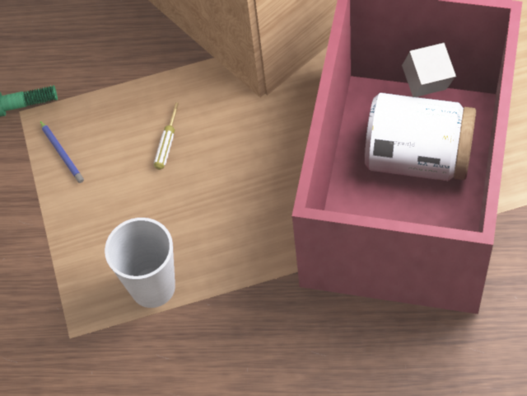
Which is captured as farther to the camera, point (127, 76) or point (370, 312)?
point (127, 76)

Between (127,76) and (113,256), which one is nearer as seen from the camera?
(113,256)

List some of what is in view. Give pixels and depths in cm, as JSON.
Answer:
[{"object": "cube", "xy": [428, 70], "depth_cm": 133.6}, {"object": "jar", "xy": [419, 137], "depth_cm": 133.4}]

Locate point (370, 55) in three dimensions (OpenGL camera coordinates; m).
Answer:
(0.128, 0.170, -1.434)

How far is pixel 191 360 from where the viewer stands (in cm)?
131.7

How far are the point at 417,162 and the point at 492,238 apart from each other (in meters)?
0.194

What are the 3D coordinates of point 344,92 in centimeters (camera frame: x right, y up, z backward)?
(9.7, 12.5, -143.4)

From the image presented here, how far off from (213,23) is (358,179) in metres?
0.254

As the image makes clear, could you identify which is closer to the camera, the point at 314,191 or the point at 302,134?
the point at 314,191

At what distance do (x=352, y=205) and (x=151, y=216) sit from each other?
23.5 cm

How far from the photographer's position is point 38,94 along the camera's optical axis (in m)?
1.476

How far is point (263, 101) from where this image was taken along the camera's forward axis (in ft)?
4.836

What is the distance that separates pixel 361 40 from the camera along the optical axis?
1410mm

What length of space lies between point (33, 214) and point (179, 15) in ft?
1.022

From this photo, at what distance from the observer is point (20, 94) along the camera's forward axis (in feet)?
4.837

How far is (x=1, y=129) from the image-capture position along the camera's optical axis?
1.483 meters

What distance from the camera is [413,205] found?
138.7 cm

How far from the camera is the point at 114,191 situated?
1.427m
